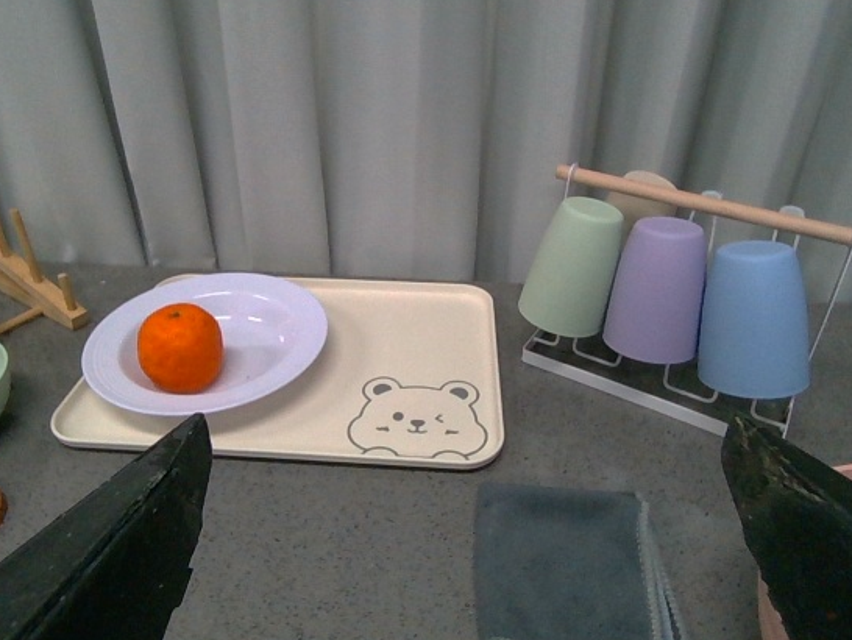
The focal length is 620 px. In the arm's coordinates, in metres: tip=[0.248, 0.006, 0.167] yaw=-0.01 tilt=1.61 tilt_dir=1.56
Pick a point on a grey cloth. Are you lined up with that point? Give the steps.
Grey cloth: at (568, 573)
Going straight down, the gripper lands: below the image
Error right in the image: about 0.092 m
Error up in the image: about 0.190 m
Image right, in the arm's axes = (cos(yaw), sin(yaw)) = (cos(-0.01), sin(-0.01)) = (1.000, -0.010)
Image up, in the arm's axes = (-sin(yaw), cos(yaw)) = (0.010, 1.000)
Move = error right * image right + error up * image up = 0.092 * (1.000, -0.010) + 0.190 * (0.010, 1.000) = (0.094, 0.189) m
New position = tip + move = (0.248, 0.006) + (0.094, 0.189) = (0.342, 0.195) m
Length of the move = sqrt(0.094^2 + 0.189^2) = 0.211 m
Lined up (within 0.02 m)? 0.211 >= 0.02, so no
